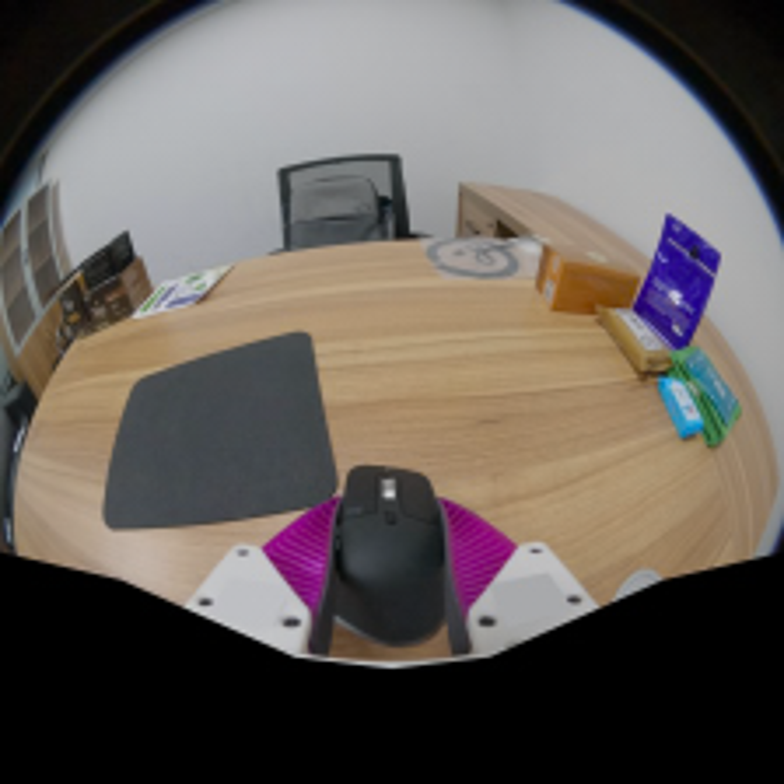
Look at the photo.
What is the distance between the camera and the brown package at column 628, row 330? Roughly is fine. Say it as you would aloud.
Twenty-nine centimetres
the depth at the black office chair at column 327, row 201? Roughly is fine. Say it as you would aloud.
Seventy-eight centimetres
